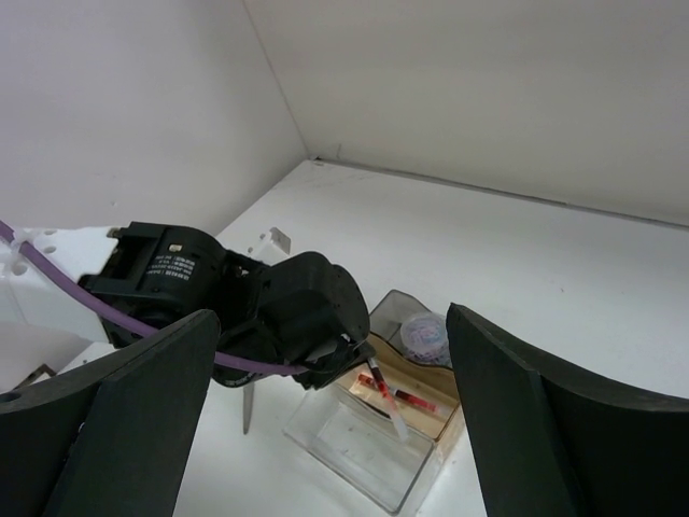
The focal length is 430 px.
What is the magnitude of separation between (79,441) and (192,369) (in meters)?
0.05

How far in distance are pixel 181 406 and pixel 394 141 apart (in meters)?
0.83

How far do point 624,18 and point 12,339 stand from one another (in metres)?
1.02

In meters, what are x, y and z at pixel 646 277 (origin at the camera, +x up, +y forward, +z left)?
(-0.021, 0.564, -0.403)

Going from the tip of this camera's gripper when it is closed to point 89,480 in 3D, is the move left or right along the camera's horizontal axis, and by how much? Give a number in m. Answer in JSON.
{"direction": "left", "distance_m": 0.041}

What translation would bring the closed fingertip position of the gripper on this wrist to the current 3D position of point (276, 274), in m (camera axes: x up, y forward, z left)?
(0.011, 0.139, 0.042)

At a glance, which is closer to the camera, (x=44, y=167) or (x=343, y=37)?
(x=44, y=167)

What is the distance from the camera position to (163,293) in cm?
24.5

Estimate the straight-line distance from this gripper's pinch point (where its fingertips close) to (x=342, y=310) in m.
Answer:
0.13

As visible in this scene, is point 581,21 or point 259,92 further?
point 259,92

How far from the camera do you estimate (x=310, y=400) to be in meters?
0.57

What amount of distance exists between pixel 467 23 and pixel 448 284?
38.9cm

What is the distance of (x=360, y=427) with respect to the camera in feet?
1.73

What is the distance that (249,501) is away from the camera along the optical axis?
1.632 feet

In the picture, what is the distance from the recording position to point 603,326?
0.53m

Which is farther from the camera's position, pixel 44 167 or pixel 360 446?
pixel 44 167

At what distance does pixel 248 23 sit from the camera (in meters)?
0.90

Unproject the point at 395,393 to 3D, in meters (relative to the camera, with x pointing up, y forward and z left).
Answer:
(-0.167, 0.536, -0.062)

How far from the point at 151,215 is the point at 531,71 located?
2.374 feet

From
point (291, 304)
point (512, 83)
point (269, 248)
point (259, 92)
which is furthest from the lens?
point (259, 92)

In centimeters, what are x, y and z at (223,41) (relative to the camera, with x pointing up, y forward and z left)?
(45.2, 86.7, 25.3)

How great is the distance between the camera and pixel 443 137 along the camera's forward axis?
0.79 metres

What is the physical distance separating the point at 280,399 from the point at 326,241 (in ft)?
1.05

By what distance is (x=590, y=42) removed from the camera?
539mm

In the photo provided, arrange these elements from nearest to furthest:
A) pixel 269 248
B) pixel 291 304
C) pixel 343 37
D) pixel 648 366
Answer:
pixel 291 304, pixel 269 248, pixel 648 366, pixel 343 37

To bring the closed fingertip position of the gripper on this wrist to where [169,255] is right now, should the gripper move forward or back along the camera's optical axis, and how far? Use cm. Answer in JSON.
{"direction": "forward", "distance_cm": 11.5}

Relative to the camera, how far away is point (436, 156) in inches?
32.94
